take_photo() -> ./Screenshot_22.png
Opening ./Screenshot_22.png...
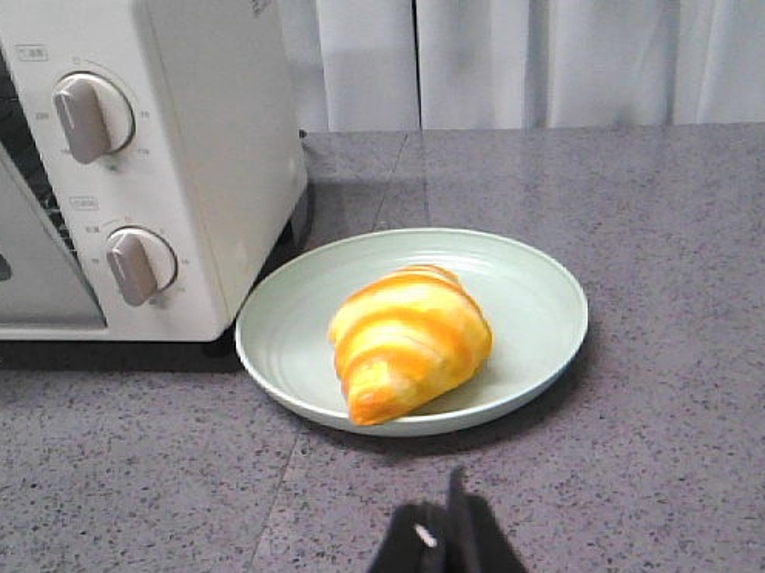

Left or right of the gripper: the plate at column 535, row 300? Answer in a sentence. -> Horizontally, the plate at column 535, row 300 is offset from the gripper to the right.
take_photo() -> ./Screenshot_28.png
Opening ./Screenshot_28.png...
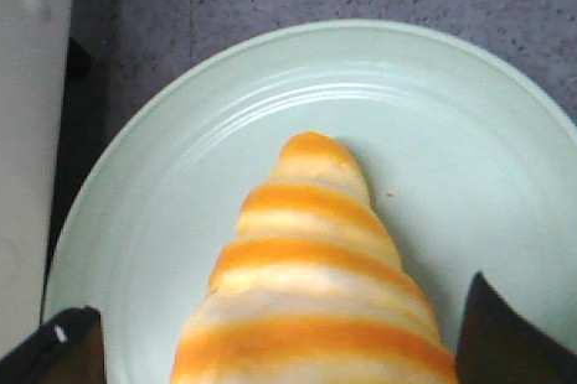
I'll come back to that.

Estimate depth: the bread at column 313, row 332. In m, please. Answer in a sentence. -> The range from the camera to the bread at column 313, row 332 is 0.155 m.
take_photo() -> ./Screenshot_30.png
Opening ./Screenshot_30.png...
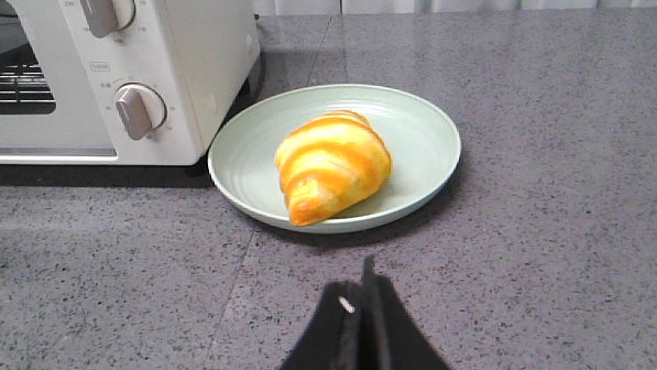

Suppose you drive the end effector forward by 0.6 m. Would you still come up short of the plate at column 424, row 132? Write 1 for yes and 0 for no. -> 0
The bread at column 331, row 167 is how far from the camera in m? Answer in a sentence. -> From the lens, the bread at column 331, row 167 is about 0.349 m away.
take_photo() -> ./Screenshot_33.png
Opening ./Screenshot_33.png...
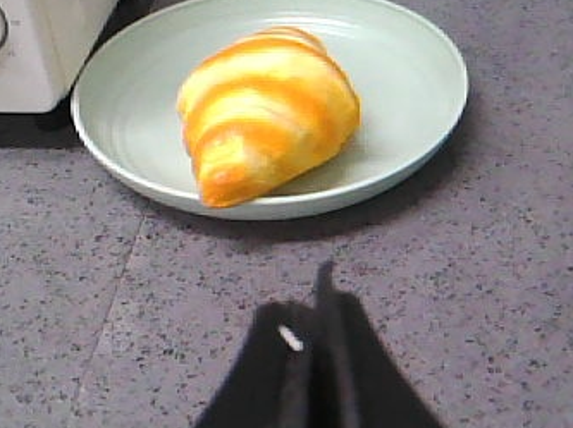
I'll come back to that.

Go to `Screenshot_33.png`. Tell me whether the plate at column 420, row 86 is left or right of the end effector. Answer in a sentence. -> To bring the tool in line with the plate at column 420, row 86, nudge it right.
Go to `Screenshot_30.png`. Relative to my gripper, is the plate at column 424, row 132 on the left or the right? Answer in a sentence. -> Horizontally, the plate at column 424, row 132 is offset from the gripper to the right.
